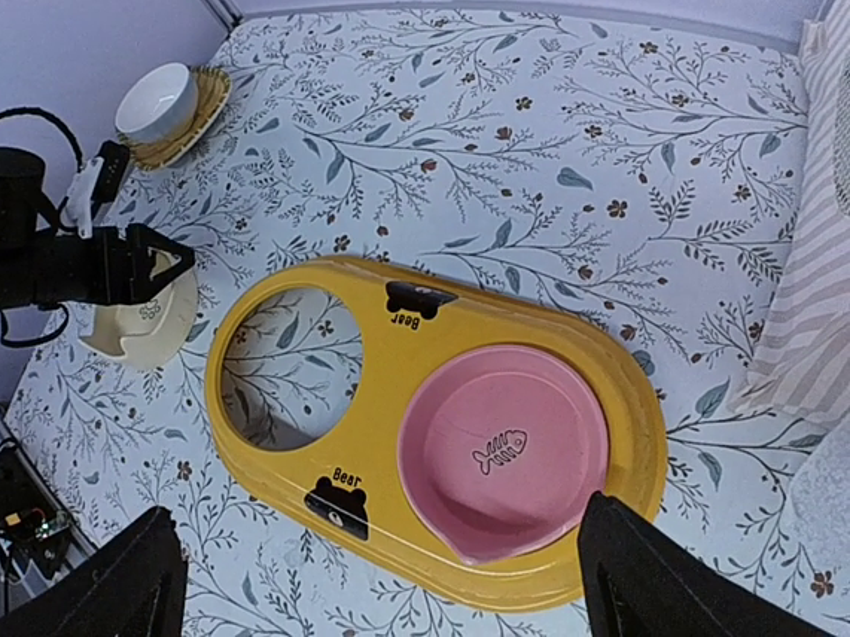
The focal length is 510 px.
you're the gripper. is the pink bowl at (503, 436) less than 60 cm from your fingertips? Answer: yes
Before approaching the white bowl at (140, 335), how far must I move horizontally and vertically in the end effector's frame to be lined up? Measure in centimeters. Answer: left 22.7, down 15.6
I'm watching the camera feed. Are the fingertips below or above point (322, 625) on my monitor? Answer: above
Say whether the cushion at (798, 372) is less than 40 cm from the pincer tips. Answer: yes
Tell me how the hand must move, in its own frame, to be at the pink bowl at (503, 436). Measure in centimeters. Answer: right 8.1, down 13.5, forward 17.1
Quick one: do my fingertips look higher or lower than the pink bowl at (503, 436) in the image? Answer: lower
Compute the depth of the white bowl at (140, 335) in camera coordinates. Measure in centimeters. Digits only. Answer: 45.2
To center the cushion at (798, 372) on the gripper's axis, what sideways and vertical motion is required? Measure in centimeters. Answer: right 22.8, down 4.7
